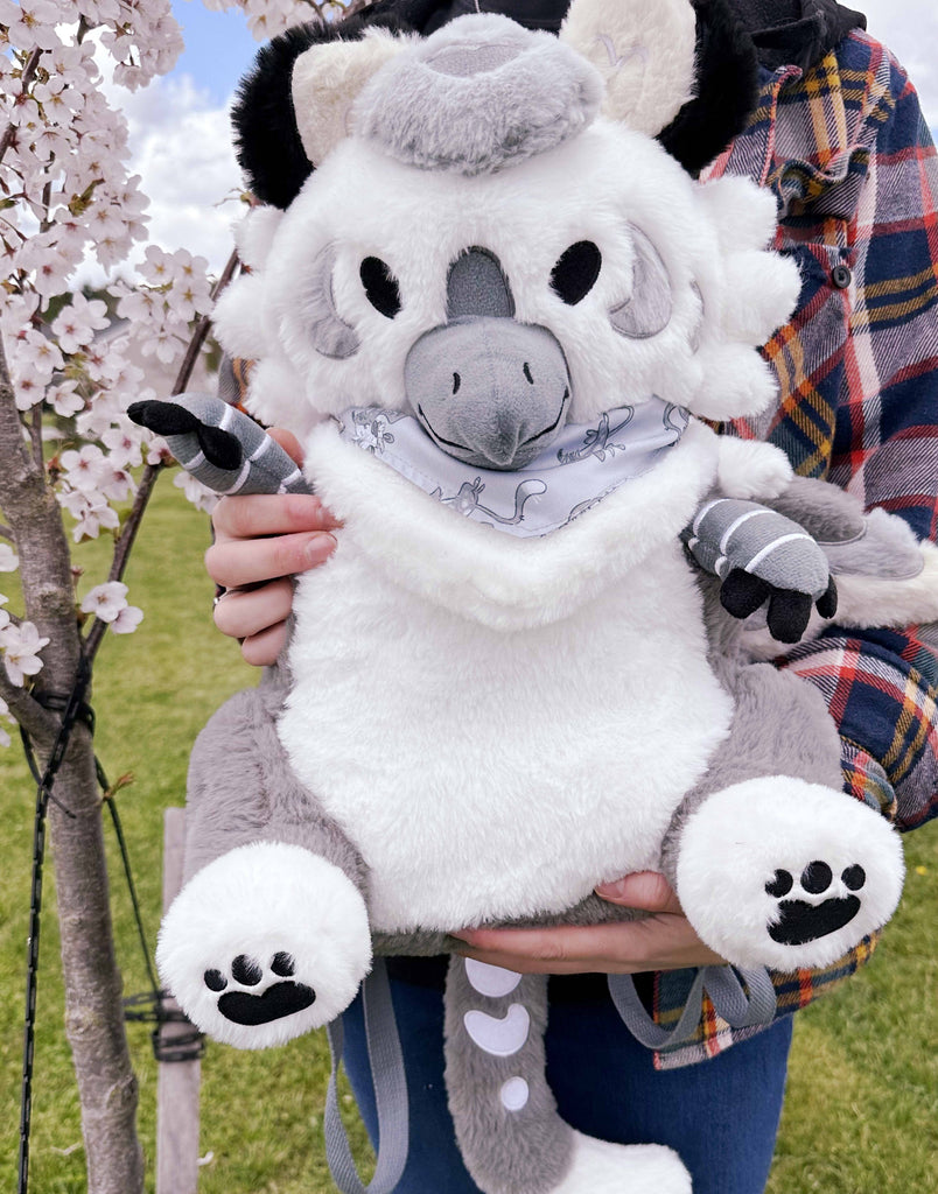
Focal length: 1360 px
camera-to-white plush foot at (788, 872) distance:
53.7 cm
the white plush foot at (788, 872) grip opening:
9.0 cm
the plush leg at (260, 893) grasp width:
7.5 cm
